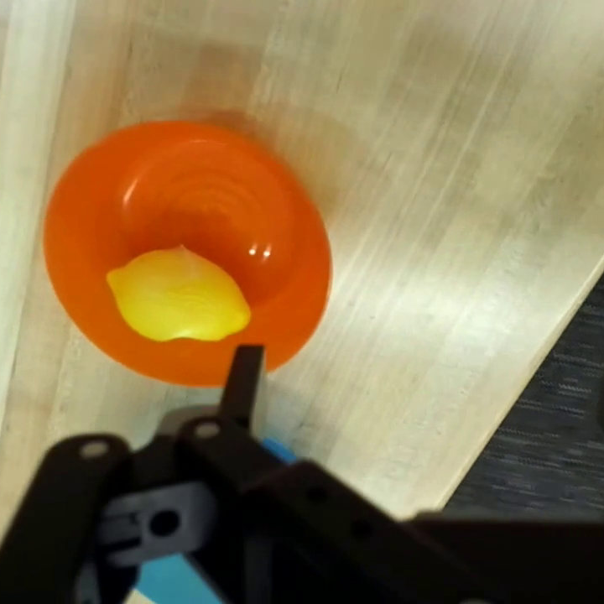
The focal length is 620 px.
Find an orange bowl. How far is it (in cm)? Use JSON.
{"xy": [175, 185], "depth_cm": 28.3}
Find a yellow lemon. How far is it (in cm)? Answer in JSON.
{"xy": [179, 299], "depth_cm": 26.5}
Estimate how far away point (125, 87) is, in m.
0.273
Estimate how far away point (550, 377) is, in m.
1.573
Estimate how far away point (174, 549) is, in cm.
11.4
